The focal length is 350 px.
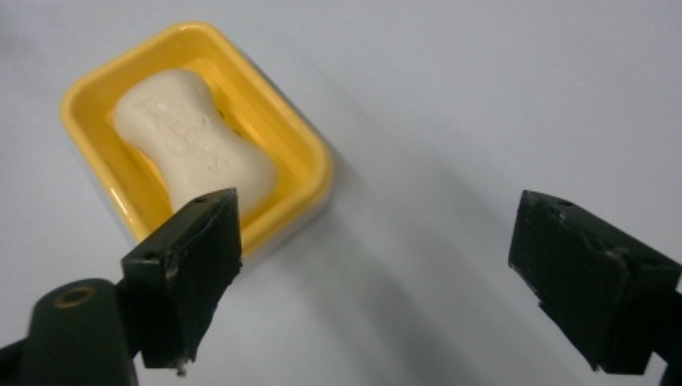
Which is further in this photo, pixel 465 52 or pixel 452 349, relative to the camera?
pixel 465 52

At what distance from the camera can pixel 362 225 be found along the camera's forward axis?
0.624ft

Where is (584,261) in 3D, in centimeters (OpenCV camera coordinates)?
(4.9, 1.4, 6.9)

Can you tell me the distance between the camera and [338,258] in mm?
184

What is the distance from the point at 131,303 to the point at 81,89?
0.17 metres

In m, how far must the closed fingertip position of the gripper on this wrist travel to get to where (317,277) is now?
0.08

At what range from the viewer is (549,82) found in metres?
0.22

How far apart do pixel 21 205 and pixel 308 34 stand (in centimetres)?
19.9

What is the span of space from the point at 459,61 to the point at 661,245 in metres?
0.15

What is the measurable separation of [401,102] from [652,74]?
0.17 meters

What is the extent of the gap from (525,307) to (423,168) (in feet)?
0.29

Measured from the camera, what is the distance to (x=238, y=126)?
0.657 feet

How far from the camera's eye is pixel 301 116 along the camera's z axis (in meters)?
0.21

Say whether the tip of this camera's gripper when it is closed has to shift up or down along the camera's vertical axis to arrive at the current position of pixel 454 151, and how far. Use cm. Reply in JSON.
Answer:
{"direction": "up", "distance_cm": 3.1}

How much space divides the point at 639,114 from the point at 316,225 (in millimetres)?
211

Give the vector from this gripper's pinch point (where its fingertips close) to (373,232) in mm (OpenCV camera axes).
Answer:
(9, 15, 77)

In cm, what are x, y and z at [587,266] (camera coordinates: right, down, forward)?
(4.9, 1.5, 6.9)

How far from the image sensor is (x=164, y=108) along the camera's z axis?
166 millimetres

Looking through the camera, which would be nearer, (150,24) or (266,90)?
(266,90)

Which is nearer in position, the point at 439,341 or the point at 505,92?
the point at 439,341

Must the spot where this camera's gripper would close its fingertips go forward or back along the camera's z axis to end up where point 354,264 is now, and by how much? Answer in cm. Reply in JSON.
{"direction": "forward", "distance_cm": 7.1}

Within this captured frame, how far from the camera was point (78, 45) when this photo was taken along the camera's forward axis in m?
0.23

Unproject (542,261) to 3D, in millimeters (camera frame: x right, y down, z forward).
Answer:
(47, 16, 81)

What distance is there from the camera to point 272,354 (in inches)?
6.62

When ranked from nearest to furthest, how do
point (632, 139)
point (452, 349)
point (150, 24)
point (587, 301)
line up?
point (587, 301) < point (452, 349) < point (632, 139) < point (150, 24)

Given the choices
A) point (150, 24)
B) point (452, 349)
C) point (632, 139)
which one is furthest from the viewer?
point (150, 24)

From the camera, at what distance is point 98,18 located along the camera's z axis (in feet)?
0.79
